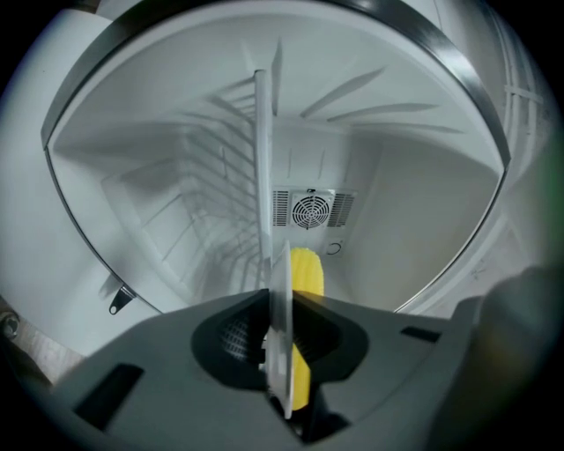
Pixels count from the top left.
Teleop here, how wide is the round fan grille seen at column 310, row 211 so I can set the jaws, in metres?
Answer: approx. 0.08 metres
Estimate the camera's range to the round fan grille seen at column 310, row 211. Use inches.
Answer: approx. 11 inches
